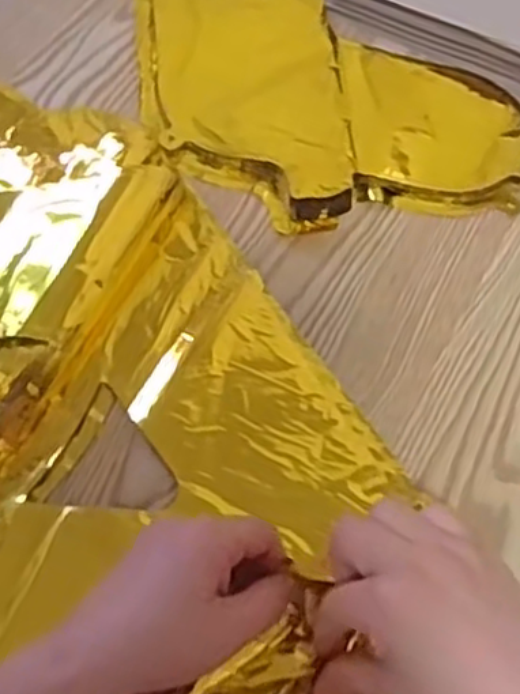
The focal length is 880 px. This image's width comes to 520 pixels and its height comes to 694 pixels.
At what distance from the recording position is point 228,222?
1.809ft

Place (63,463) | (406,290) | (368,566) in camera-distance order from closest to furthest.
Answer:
(368,566) → (63,463) → (406,290)

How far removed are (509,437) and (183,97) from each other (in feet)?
0.999

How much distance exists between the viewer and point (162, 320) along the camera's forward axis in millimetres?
510

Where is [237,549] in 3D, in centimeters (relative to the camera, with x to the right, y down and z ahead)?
(-1.0, 9.0, 40.0)

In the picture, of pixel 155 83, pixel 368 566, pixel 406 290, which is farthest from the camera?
pixel 155 83

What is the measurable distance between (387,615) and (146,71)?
1.318ft

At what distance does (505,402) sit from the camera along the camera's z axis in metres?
0.507

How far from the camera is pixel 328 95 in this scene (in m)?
0.600

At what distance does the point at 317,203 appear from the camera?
0.546 meters

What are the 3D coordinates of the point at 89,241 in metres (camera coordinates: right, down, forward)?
(-0.098, -0.061, 0.504)

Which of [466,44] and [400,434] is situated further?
[466,44]

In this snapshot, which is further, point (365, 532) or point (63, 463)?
point (63, 463)

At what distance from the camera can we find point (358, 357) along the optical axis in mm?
513

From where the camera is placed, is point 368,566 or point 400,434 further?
point 400,434

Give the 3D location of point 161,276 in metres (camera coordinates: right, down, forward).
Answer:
(-0.059, -0.042, 0.525)

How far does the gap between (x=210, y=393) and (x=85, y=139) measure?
19.3cm

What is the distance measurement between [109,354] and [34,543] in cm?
11.1

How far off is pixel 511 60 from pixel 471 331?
0.767 ft

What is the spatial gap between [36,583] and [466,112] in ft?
1.335

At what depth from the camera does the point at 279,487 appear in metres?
0.467

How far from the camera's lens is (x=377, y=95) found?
60.5cm

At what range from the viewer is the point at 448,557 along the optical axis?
0.377 meters
